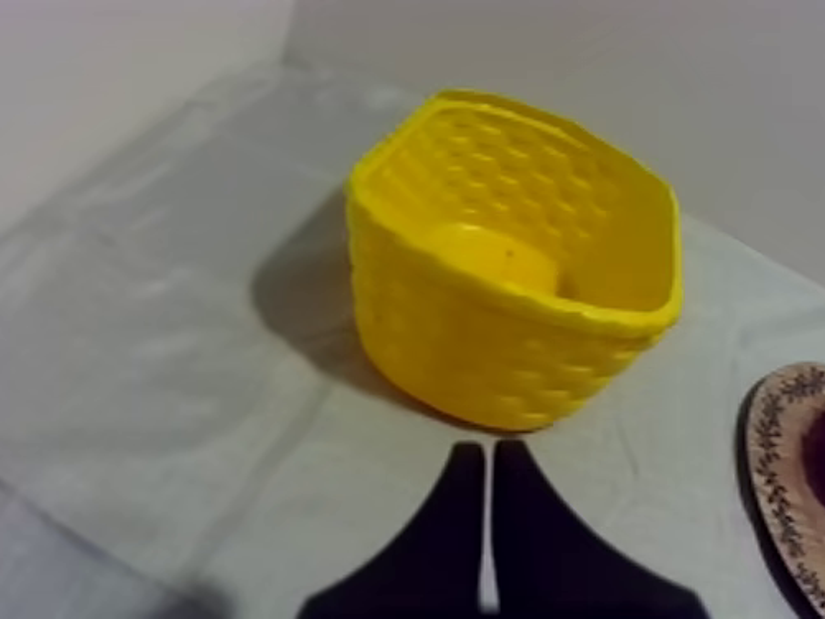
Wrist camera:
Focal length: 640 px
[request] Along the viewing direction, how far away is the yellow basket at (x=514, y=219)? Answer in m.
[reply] 0.54 m
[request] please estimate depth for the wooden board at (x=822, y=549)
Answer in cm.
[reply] 37 cm
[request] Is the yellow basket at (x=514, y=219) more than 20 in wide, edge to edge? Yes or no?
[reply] no
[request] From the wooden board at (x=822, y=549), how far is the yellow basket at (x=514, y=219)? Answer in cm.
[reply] 36 cm
